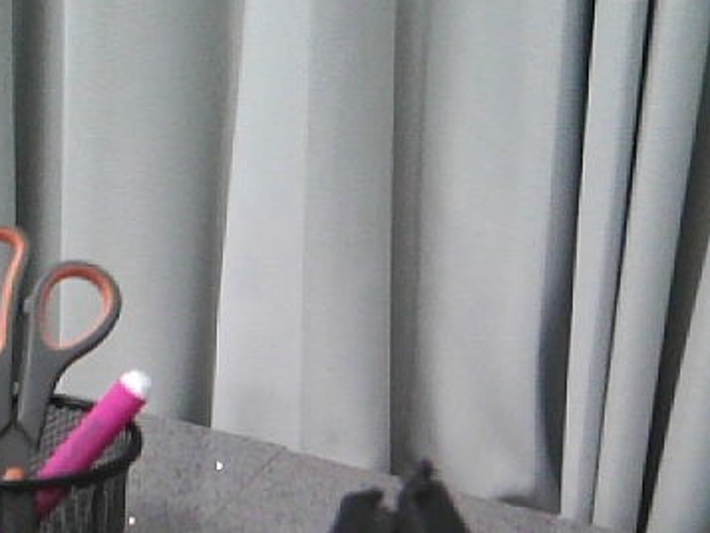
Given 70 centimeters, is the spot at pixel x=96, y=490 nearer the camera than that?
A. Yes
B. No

A

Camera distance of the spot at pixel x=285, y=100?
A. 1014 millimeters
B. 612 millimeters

B

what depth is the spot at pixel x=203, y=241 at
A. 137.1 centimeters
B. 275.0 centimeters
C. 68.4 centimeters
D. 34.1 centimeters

C

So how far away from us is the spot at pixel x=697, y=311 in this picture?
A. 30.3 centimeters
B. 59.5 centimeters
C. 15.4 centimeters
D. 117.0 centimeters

B

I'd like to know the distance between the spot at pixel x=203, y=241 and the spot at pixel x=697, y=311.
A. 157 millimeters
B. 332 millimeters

B

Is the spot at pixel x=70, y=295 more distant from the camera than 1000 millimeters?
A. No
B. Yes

A

